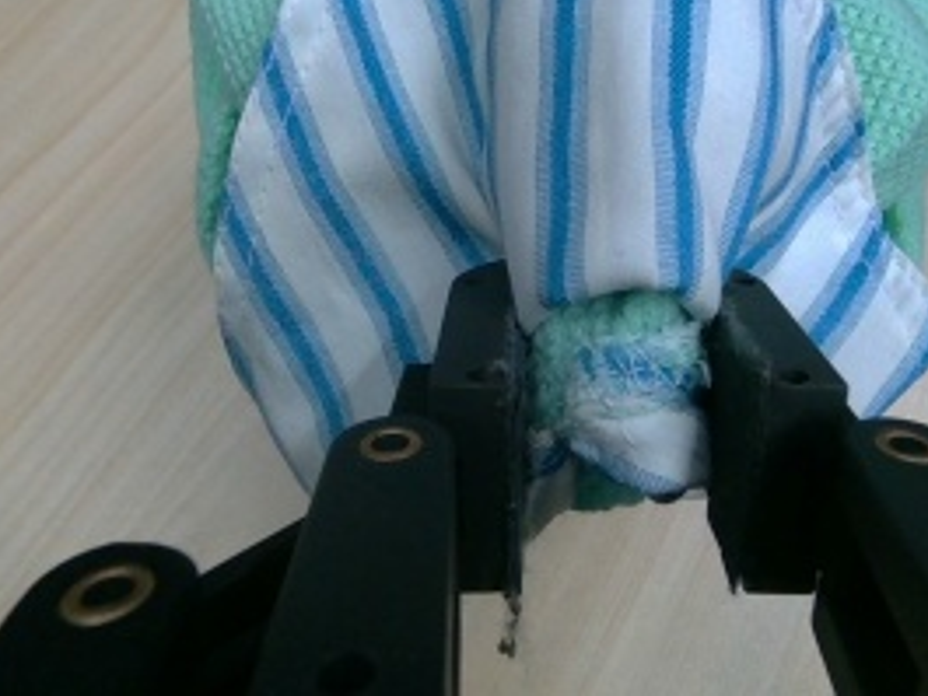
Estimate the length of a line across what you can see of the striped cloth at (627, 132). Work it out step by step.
Actual span ≈ 8.6 cm
Edges: (228, 184), (860, 102)
Span in the image = sqrt((860 - 228)^2 + (184 - 102)^2) = 637 px
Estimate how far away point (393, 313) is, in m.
0.108
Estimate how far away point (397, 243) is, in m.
0.105
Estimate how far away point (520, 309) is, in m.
0.092
